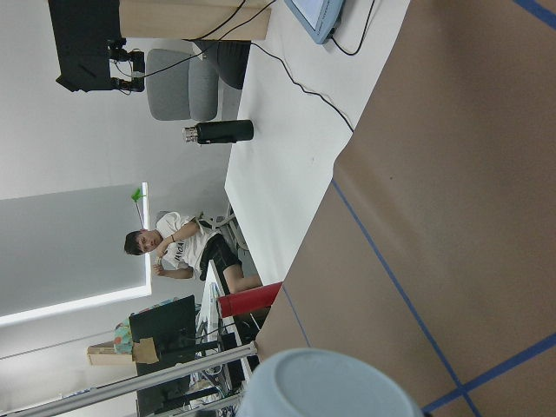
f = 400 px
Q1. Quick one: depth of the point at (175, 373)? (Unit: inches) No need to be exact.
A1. about 47 in

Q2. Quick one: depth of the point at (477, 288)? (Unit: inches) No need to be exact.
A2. about 19 in

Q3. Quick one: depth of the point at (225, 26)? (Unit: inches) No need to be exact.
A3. about 43 in

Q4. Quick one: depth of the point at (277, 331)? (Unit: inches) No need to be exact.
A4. about 45 in

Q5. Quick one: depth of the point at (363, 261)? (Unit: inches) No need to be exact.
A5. about 28 in

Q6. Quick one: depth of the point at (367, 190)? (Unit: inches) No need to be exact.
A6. about 26 in

